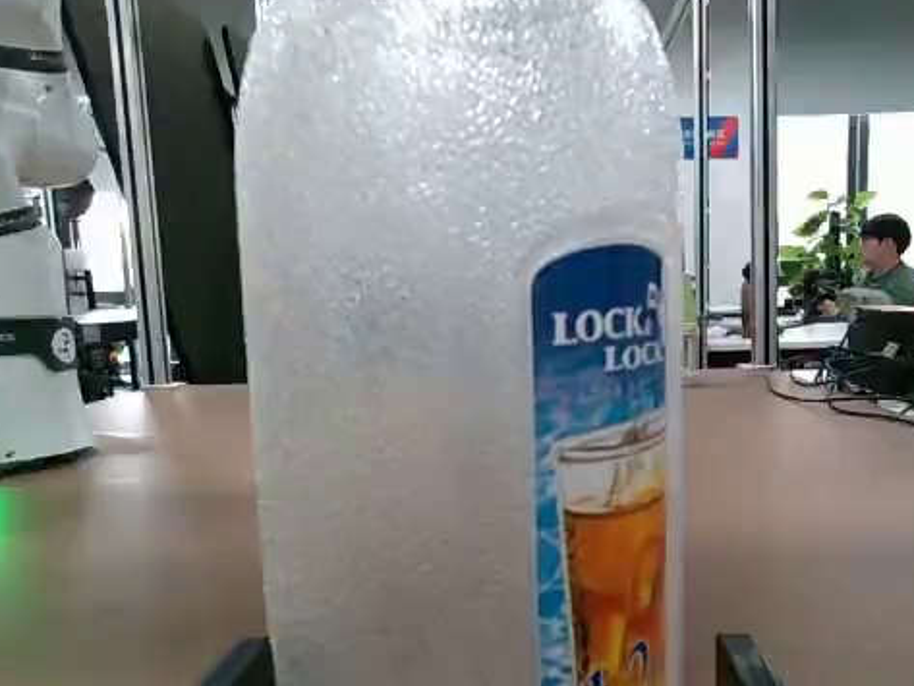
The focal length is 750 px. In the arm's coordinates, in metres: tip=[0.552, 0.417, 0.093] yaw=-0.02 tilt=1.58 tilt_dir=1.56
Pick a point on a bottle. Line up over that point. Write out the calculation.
Bottle: pixel (464, 377)
Where the gripper would land: below the picture
Gap right in the picture ≈ -0.002 m
Gap up in the picture ≈ -0.029 m (measured parallel to the ground, though from here the point appears above the landing spot)
Picture right, in the arm's axes = (cos(yaw), sin(yaw)) = (cos(-0.02), sin(-0.02)) = (1.000, -0.020)
Picture up, in the arm's axes = (-sin(yaw), cos(yaw)) = (0.020, 1.000)
Move = gap right × picture right + gap up × picture up = -0.002 × (1.000, -0.020) + (-0.029) × (0.020, 1.000) = (-0.003, -0.029) m
Goal = tip + move = (0.552, 0.417) + (-0.003, -0.029) = (0.549, 0.388) m
Length of the move = √((-0.003)² + (-0.029)²) = 0.029 m
Already lined up (within 0.02 m)? 0.029 ≥ 0.02, so no
